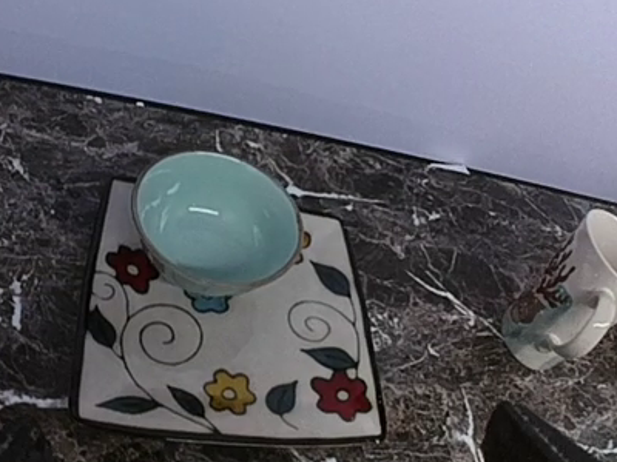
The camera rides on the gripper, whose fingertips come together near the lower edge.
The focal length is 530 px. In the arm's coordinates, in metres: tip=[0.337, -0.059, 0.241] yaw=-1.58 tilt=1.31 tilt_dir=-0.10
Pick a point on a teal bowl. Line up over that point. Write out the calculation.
Teal bowl: pixel (218, 225)
Where the gripper would land: below the picture
Gap right in the picture ≈ 0.022 m
Gap up in the picture ≈ 0.232 m
Picture right, in the arm's axes = (cos(yaw), sin(yaw)) = (cos(-1.58), sin(-1.58)) = (-0.009, -1.000)
Picture up, in the arm's axes = (-sin(yaw), cos(yaw)) = (1.000, -0.009)
Move = gap right × picture right + gap up × picture up = 0.022 × (-0.009, -1.000) + 0.232 × (1.000, -0.009) = (0.232, -0.024) m
Target = tip + move = (0.337, -0.059) + (0.232, -0.024) = (0.569, -0.083) m
Length of the move = √(0.232² + (-0.024)²) = 0.233 m
Lined up before moving (within 0.02 m)? 0.233 ≥ 0.02, so no
